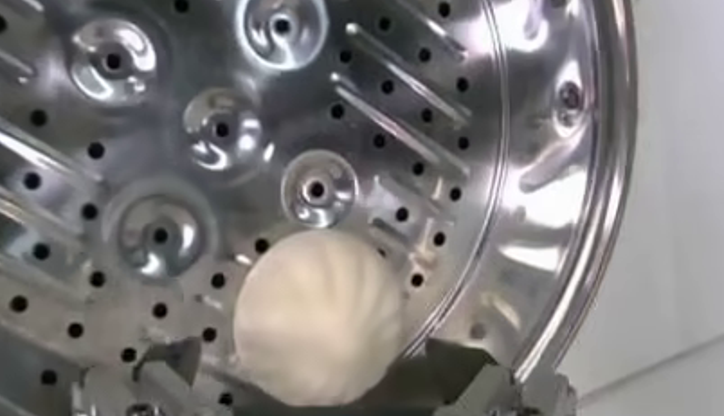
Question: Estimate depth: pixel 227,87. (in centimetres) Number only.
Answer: 24.6

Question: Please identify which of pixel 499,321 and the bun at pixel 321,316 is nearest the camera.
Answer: bun at pixel 321,316

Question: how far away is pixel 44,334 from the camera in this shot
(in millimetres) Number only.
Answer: 226

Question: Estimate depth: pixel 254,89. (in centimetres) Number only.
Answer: 25.1

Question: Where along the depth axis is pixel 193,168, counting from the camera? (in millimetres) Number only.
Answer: 243

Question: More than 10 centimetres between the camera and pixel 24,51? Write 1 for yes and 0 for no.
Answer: 1

